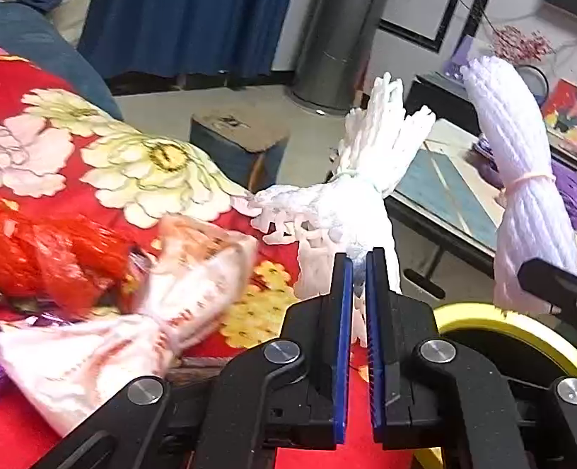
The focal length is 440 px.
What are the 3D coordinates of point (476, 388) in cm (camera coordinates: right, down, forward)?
(3.2, 2.8, 6.9)

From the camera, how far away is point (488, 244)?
78.9 cm

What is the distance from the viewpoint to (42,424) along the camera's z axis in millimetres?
187

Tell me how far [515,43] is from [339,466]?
2.138 m

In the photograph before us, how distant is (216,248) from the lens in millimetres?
246

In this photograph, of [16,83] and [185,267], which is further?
[16,83]

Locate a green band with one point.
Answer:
(348, 177)

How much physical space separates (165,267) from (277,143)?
1.204m

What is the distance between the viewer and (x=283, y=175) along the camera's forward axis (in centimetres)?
171.2

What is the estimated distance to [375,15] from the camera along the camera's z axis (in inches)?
85.38

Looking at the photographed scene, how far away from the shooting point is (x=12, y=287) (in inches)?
8.67

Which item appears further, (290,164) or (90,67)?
(290,164)

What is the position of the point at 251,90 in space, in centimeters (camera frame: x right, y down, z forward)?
(-22.6, -81.5, 239.7)

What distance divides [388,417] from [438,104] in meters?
2.024

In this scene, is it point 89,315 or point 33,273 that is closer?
point 33,273

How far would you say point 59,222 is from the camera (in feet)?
0.778

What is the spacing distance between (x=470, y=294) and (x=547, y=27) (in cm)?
174.7

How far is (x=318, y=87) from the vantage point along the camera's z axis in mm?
2382
